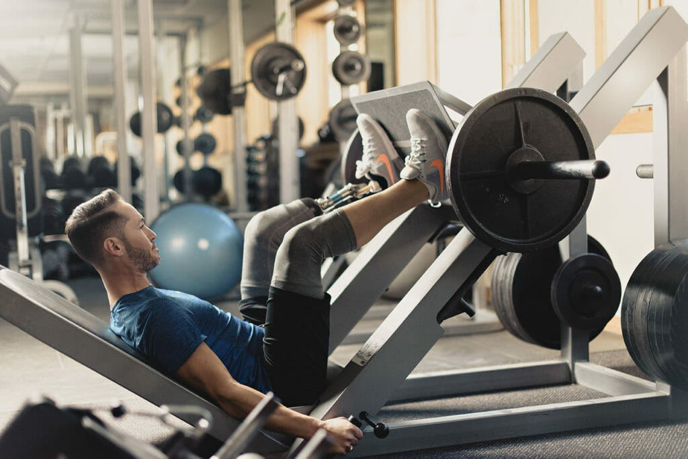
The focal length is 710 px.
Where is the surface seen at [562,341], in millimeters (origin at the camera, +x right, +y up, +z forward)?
(832, -427, 2697)

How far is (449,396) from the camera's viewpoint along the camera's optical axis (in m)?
2.56

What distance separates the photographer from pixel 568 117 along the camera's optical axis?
1929mm

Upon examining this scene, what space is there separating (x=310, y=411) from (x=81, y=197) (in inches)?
204

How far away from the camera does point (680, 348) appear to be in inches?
82.8

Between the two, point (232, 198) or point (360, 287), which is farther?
point (232, 198)

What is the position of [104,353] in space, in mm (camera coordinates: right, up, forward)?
(-559, -291, 1649)

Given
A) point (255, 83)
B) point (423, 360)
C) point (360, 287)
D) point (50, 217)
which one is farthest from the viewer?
point (50, 217)

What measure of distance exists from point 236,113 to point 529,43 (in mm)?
2993

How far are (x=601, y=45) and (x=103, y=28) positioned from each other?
836 centimetres

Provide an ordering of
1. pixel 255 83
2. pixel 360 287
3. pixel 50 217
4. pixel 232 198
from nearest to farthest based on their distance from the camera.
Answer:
pixel 360 287
pixel 255 83
pixel 50 217
pixel 232 198

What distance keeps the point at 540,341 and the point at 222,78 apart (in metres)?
4.03

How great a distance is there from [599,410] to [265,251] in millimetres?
1146

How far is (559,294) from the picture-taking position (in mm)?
2443

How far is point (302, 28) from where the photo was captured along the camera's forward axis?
7.89 metres

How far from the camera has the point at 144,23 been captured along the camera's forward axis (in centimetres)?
443

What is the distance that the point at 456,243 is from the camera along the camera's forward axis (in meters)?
2.08

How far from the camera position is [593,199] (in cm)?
351

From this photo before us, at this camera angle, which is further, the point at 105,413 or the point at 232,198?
the point at 232,198

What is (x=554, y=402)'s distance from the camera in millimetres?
2439

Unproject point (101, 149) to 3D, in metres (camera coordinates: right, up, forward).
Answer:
(-4.07, 1.34, 11.88)

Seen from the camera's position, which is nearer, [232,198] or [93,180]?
[93,180]

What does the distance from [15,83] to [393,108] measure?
3.39 m
